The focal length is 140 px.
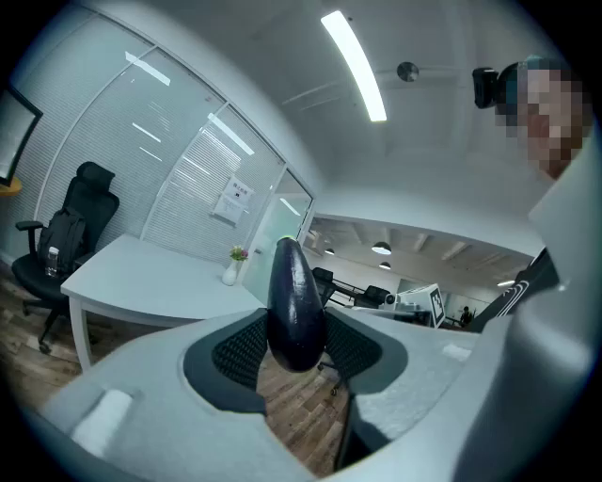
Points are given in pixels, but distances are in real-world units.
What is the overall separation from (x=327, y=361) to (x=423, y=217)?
228.5cm

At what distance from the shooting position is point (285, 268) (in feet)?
0.384

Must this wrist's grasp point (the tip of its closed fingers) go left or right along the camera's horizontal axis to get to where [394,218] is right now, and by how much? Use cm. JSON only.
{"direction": "right", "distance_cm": 138.6}

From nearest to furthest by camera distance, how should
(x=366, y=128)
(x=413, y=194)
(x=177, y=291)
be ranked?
1. (x=177, y=291)
2. (x=413, y=194)
3. (x=366, y=128)

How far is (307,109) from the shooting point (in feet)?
6.730

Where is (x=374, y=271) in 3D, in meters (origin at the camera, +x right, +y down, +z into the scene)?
(3.334, 1.418, 5.878)

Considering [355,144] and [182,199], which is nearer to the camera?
[182,199]

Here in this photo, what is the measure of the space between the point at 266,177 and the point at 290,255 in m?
1.953

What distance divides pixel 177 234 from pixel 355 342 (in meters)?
1.623

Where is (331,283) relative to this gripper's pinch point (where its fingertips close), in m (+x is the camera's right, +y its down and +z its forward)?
(0.443, 0.584, 1.878)

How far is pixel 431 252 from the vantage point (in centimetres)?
481.8

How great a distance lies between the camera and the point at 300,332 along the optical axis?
91 millimetres

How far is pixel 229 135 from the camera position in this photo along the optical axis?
1296mm

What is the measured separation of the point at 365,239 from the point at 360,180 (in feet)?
14.509

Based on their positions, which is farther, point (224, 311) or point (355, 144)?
point (355, 144)

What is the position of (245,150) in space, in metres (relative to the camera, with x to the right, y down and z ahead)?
(-0.673, -1.093, 1.493)

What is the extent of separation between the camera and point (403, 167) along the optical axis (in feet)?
6.793

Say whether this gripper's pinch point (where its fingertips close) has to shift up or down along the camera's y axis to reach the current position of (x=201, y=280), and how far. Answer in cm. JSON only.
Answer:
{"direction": "down", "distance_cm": 22.7}

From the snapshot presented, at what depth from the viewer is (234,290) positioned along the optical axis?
3.166 ft

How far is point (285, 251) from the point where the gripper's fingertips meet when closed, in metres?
0.052

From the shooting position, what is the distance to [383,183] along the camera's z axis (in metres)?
2.182

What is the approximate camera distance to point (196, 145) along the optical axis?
42.21 inches

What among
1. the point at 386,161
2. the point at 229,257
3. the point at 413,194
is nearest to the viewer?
the point at 229,257

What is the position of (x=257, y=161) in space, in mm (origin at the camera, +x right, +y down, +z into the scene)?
(-556, -1013, 1651)

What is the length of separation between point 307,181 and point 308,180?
56mm

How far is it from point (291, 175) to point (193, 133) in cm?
150.4

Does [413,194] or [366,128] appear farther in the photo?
[366,128]
